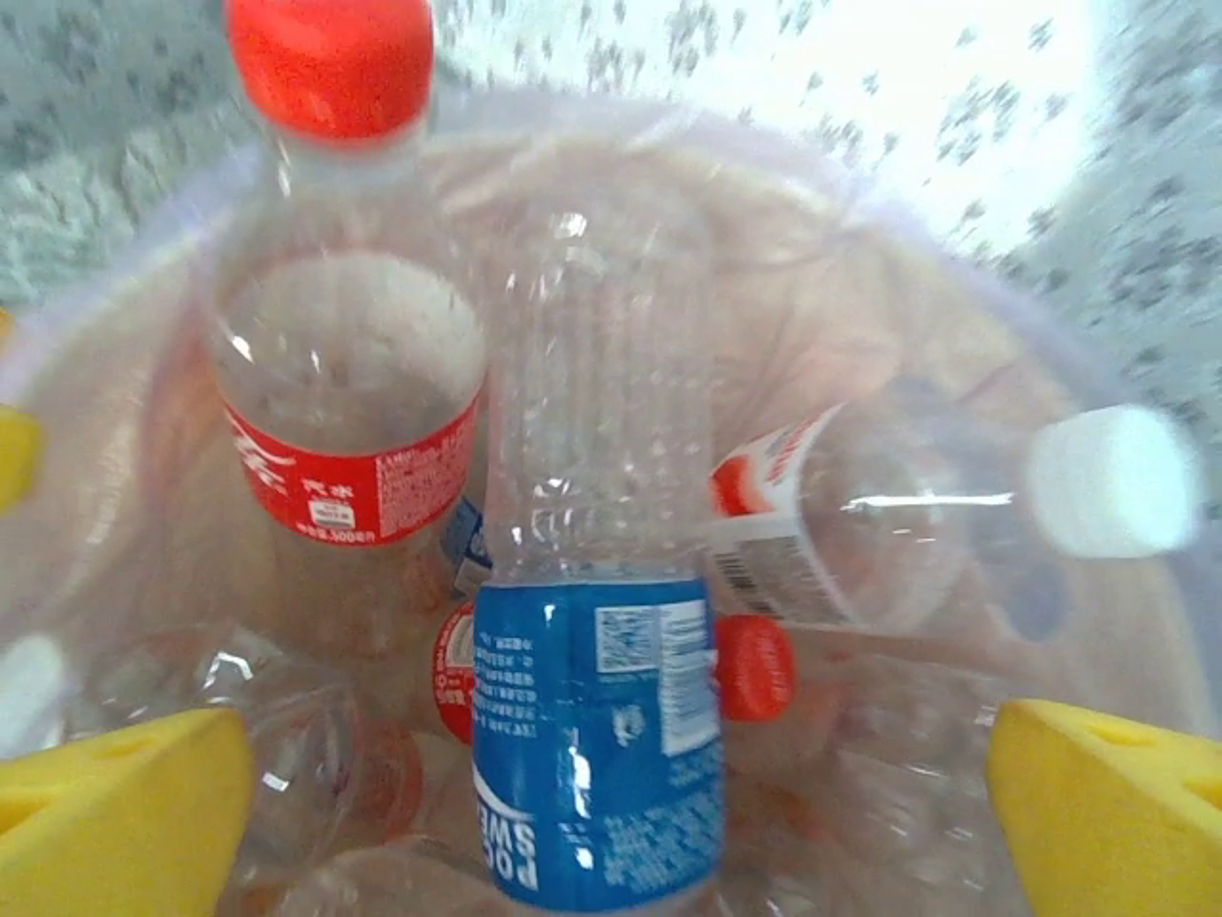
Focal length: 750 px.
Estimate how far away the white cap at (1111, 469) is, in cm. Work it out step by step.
Actual size: about 3.2 cm
Endpoints: (1100, 409), (1129, 557)
Apparent size = sqrt((1129 - 1100)^2 + (557 - 409)^2) = 151 px
Depth = focal length * actual size / apparent size = 750 * 3.2 / 151 = 15.9 cm
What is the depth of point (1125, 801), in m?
0.070
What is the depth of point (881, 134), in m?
0.413
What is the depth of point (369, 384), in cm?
16.0
